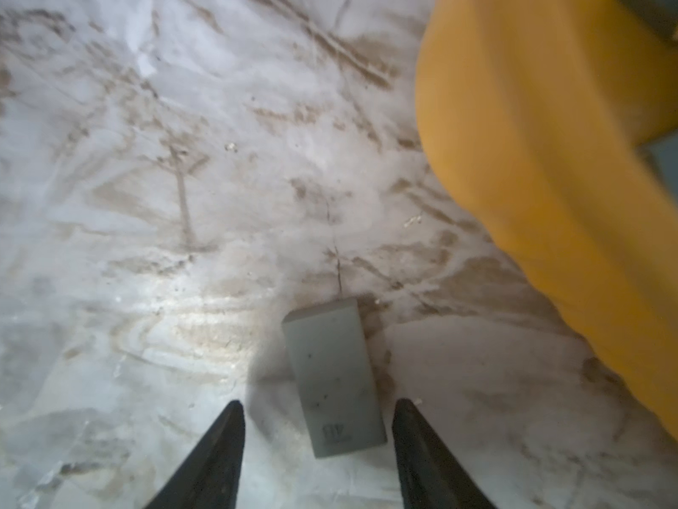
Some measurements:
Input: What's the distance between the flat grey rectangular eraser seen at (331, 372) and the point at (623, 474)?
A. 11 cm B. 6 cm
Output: A
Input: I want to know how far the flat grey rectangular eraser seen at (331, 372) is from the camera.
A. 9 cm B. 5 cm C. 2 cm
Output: A
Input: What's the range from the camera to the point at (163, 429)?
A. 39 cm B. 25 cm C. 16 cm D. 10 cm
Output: D
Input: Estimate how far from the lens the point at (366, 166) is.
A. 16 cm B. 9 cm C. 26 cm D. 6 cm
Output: B
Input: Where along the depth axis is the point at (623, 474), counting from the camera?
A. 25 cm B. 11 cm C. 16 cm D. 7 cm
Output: B
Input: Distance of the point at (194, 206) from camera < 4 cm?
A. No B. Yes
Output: A
